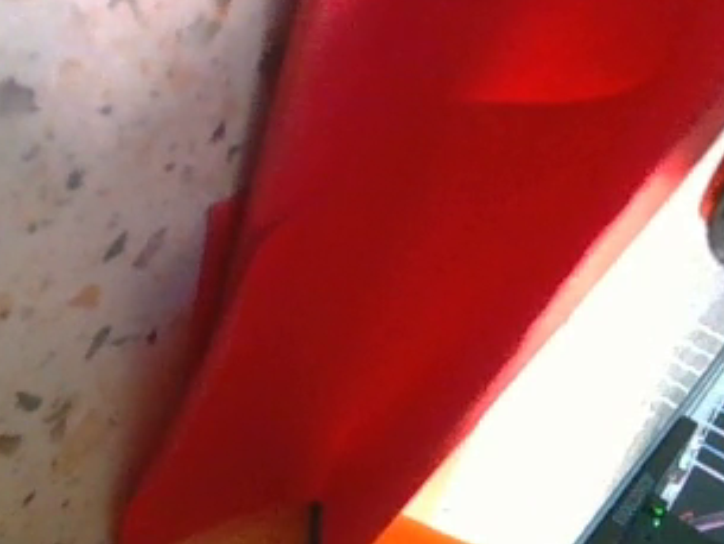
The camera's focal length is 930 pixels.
Q: camera to the surface at (694, 212) distance pls
[centimeters] Round it.
A: The camera is 24cm from the surface at (694, 212).
Q: camera to the surface at (164, 169) distance pls
[centimeters] Round it.
A: The camera is 6cm from the surface at (164, 169).
Q: camera to the surface at (160, 224) distance pls
[centimeters] Round it.
A: The camera is 6cm from the surface at (160, 224).
Q: camera to the surface at (715, 269) distance pls
[centimeters] Round it.
A: The camera is 35cm from the surface at (715, 269).
Q: camera to the surface at (409, 13) distance pls
[centimeters] Round it.
A: The camera is 6cm from the surface at (409, 13).
Q: camera to the surface at (383, 224) distance pls
[centimeters] Round it.
A: The camera is 7cm from the surface at (383, 224).
Q: How far is the surface at (229, 233) from where the picture was taken? [centimeters] Round it.
A: The camera is 7cm from the surface at (229, 233).
